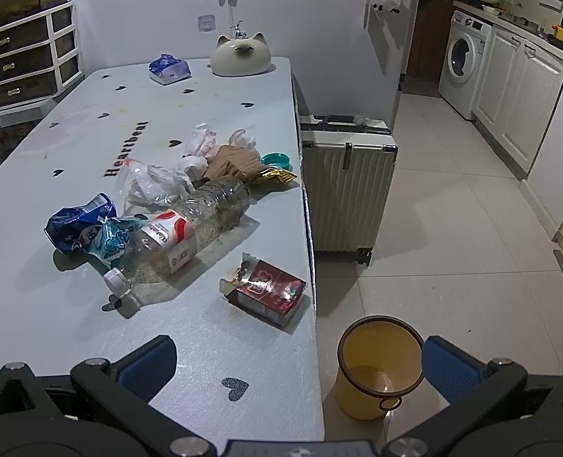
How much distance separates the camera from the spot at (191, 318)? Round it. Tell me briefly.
Approximately 41 cm.
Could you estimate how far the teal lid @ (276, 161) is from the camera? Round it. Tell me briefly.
Roughly 65 cm from the viewpoint.
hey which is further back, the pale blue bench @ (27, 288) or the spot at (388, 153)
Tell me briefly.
the spot at (388, 153)
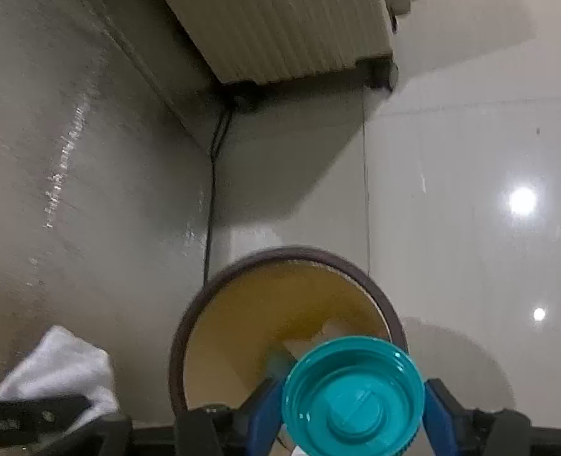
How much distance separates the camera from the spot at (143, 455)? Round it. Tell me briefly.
Approximately 9 cm.
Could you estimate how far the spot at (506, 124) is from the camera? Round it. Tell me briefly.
Roughly 73 cm from the viewpoint.
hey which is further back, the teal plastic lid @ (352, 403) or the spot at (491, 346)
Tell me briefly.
the spot at (491, 346)
